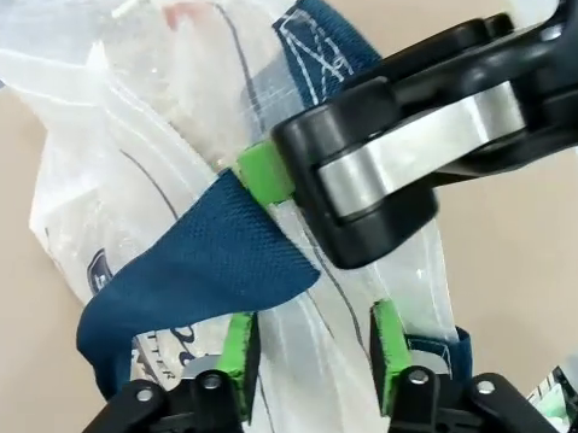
Where along the depth axis is the point at 420,420, counting from the camera, in centimeters? Leave out the unit. 9.0
Estimate the distance that separates the point at 485,163 and the point at 158,411. Measure in centimeters. Leave out the unit. 9.4
Pick the nearer of the point at 416,140 and the point at 550,300. point at 416,140
how far between the point at 556,352 and the point at 550,300
Measure in centimeters. Leave out the unit. 8.7
Are the camera and the point at 158,411 separated by more than 15 cm? Reply YES or NO. NO
I want to know how far the point at 485,163 is from the camera. Measure in centimeters. Leave out the unit. 7.2
